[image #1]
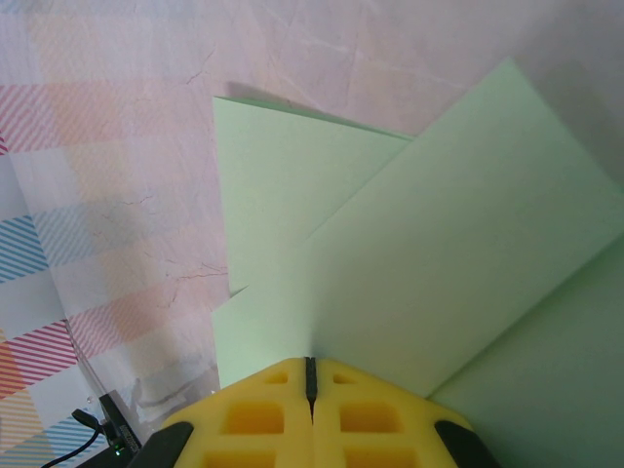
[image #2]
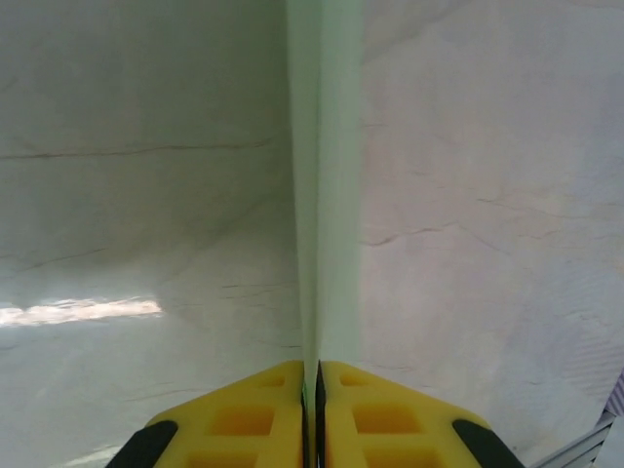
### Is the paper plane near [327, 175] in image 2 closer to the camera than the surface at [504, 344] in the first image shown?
no

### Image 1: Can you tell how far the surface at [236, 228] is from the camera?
approx. 4.1 in

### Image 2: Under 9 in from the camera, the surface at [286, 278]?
yes

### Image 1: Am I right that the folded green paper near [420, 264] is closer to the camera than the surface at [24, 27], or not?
yes

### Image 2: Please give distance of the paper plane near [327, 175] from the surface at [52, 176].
approx. 3.3 in

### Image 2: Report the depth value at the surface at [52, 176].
approx. 3.8 in

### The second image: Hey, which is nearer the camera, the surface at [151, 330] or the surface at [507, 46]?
the surface at [151, 330]

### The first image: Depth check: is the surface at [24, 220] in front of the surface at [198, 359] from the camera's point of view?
no

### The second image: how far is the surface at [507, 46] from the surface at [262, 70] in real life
approx. 4.7 in

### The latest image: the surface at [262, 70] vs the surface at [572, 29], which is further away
the surface at [572, 29]

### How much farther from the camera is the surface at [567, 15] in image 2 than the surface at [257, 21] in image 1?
4.2 in

